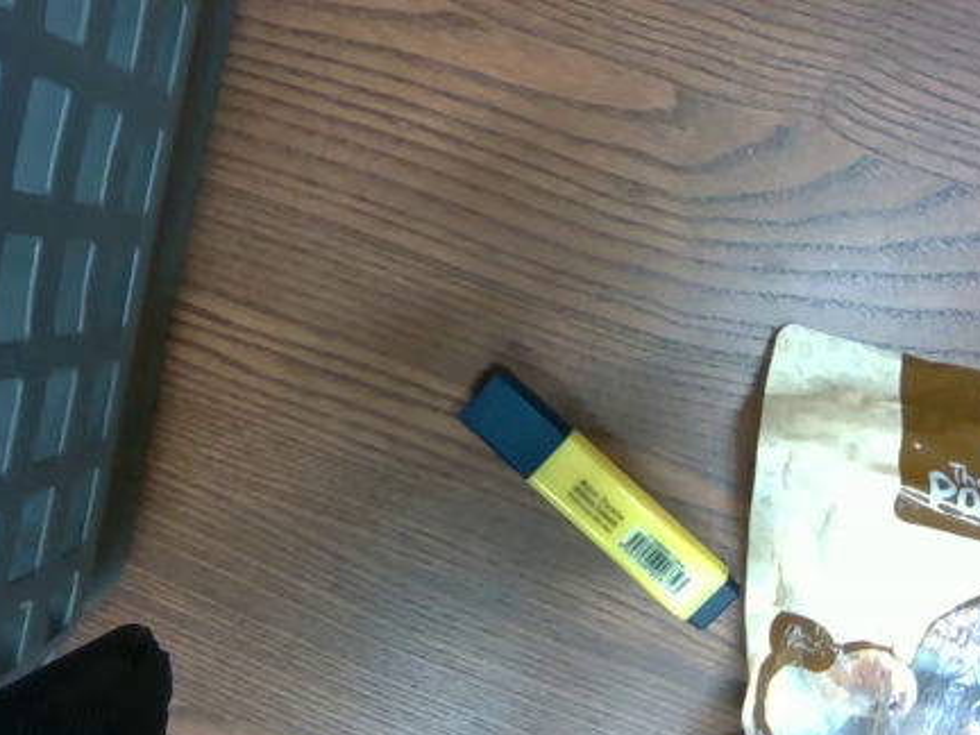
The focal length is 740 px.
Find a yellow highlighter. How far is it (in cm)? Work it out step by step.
Position in the image: (522, 429)
Endpoints: (479, 389), (722, 610)
Size in the image = sqrt((722 - 479)^2 + (610 - 389)^2) = 328 px
Actual size: about 11.5 cm
Distance = focal length * actual size / size in the image = 740 * 11.5 / 328 = 25.9 cm
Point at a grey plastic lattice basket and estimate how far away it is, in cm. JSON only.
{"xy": [7, 116], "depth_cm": 15.6}
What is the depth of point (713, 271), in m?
0.256
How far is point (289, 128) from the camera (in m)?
0.262
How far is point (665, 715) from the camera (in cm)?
28.0
